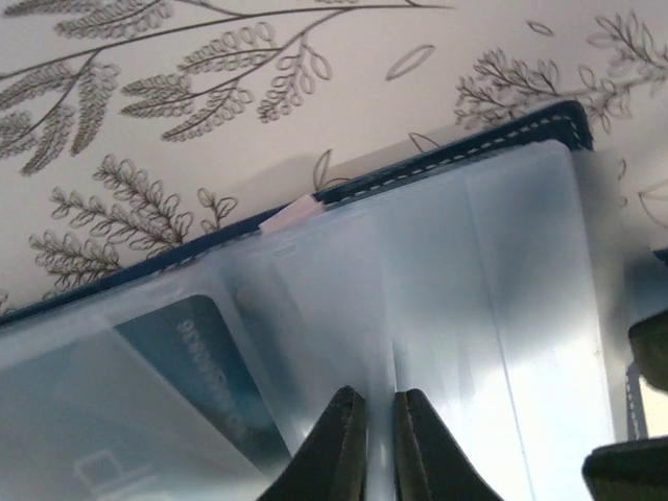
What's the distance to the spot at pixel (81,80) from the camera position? ~8.3 cm
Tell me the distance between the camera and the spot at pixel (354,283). ~9.5 cm
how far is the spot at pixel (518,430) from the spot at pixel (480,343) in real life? ~2.7 cm
